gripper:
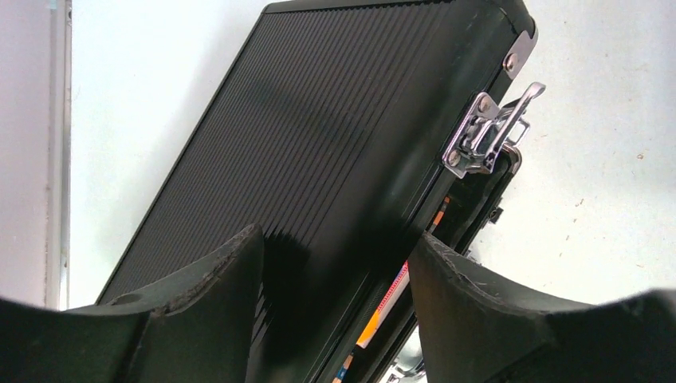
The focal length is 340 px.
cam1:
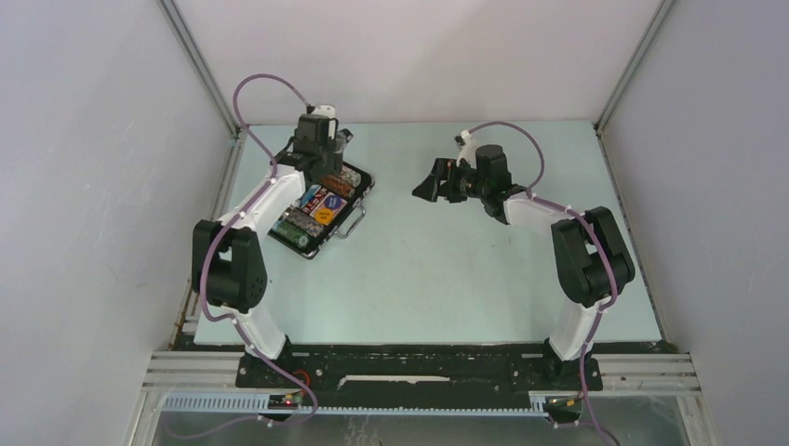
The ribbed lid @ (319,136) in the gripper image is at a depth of 14.5 cm.
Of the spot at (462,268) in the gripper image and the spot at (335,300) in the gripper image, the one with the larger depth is the spot at (335,300) in the gripper image.
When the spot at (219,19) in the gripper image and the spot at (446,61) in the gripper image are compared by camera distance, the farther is the spot at (219,19) in the gripper image.
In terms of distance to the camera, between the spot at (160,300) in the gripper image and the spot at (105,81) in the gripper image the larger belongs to the spot at (105,81) in the gripper image.
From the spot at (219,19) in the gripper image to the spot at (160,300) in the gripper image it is 32.5 cm.
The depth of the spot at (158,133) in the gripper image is 33.4 cm.
